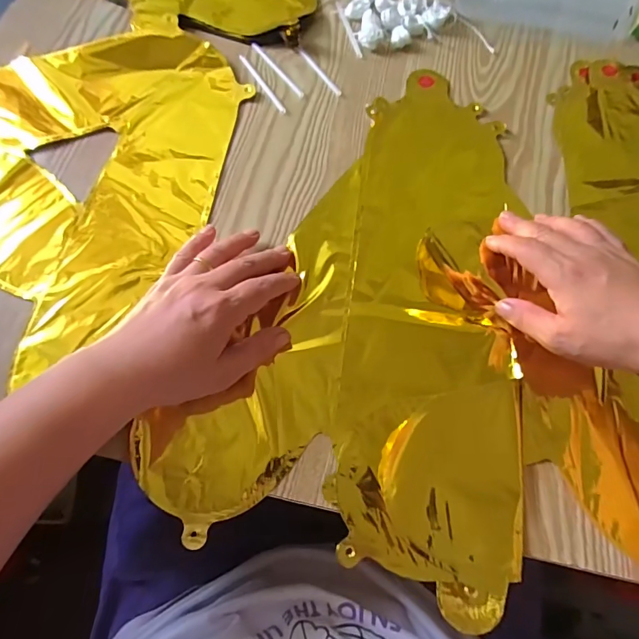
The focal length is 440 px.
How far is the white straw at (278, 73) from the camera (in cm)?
42.9
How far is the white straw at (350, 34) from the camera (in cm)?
45.3
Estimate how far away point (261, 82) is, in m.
0.418
